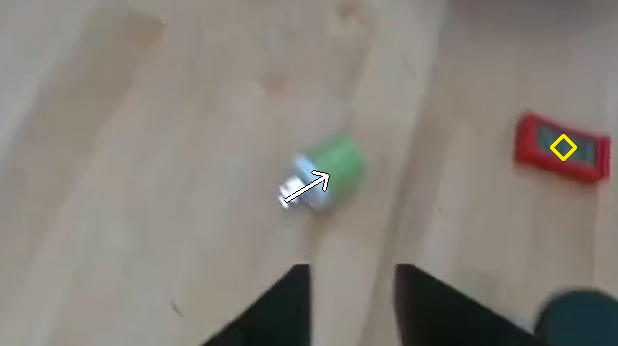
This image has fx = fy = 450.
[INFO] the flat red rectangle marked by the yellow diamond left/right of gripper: right
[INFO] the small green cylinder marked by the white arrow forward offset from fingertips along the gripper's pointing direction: 5.8 inches
